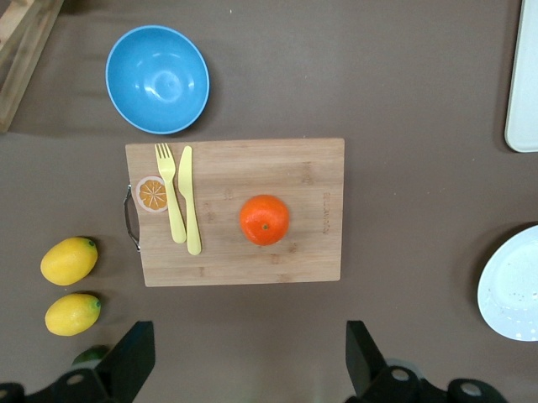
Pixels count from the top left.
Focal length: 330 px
From where the picture was taken, the plate at (508, 279) is about 0.571 meters away.
The width of the orange at (264, 216) is 0.071 meters.
The depth of the wooden cutting board is 0.503 meters.
